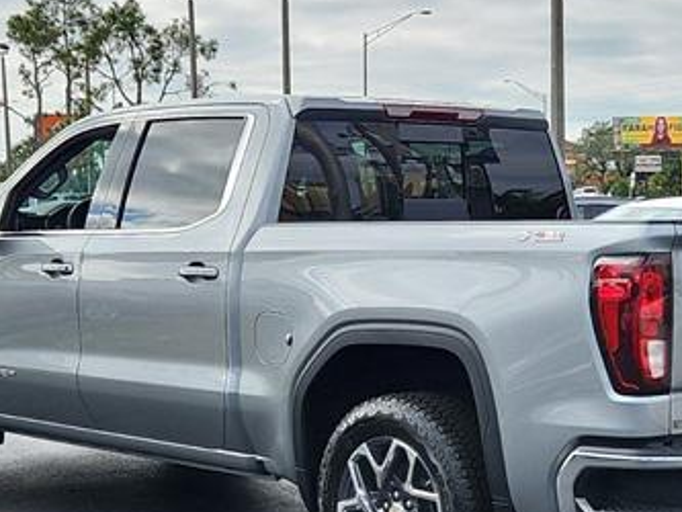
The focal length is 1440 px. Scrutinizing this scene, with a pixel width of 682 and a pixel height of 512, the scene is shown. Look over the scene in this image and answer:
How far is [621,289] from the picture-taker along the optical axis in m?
4.36

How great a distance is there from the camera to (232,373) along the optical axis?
5.76 meters

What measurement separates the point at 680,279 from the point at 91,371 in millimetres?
3019

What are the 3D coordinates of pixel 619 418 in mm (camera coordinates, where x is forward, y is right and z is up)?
(4348, 851, -496)

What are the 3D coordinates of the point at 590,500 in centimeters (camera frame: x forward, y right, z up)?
(443, 78, -76)

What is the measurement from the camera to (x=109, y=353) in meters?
6.35

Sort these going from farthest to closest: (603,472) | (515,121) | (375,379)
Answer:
(515,121) > (375,379) > (603,472)

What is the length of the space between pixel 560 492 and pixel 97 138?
10.7ft

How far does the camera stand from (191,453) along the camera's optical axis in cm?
602

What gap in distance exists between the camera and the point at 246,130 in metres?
6.09

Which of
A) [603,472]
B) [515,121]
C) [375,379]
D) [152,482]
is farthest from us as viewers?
[152,482]

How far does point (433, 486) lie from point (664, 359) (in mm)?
1054

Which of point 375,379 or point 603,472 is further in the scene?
point 375,379

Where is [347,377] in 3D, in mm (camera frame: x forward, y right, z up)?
(5522, 23, -468)

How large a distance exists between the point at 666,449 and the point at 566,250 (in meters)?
0.69

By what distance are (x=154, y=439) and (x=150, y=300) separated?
608 mm

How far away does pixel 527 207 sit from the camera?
671 centimetres

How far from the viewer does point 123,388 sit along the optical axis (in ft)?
20.5

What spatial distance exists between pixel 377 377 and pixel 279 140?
1115 mm

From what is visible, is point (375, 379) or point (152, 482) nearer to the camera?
point (375, 379)

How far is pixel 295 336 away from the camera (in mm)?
5447

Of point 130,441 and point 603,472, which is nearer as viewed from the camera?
point 603,472

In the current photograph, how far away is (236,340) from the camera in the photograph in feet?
18.8
